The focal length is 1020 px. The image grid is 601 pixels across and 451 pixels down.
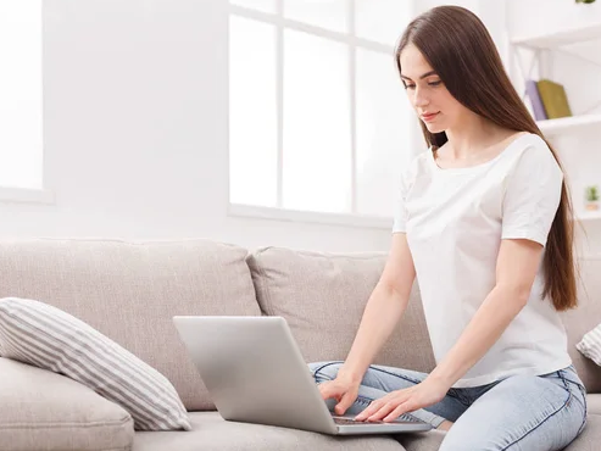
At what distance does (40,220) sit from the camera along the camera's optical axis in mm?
2857

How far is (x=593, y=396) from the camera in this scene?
2553 mm

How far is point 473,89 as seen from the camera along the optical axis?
80.6 inches

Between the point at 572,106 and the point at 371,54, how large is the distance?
871 mm

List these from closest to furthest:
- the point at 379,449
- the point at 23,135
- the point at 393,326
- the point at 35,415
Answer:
the point at 35,415, the point at 379,449, the point at 393,326, the point at 23,135

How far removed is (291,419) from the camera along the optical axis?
1.80 meters

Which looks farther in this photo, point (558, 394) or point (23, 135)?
point (23, 135)

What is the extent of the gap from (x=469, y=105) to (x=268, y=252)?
0.71m

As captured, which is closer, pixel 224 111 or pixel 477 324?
pixel 477 324

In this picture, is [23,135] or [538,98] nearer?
[23,135]

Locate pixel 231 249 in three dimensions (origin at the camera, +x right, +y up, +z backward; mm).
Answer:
(-168, -58, -2483)

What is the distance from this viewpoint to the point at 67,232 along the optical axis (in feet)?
9.54

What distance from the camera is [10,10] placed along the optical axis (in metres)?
2.97

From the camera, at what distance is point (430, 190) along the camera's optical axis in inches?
85.2

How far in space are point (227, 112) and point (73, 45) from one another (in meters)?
0.60

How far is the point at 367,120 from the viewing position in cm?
425

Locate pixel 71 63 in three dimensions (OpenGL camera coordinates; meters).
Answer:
(-0.66, 0.46, -2.94)

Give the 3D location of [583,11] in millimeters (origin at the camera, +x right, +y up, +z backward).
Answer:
(1166, 882, -4223)

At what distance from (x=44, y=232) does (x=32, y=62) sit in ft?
1.60

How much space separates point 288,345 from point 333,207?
8.21ft

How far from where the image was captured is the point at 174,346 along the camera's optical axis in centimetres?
224

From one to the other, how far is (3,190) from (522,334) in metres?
1.50

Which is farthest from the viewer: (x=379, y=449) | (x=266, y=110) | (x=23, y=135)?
(x=266, y=110)
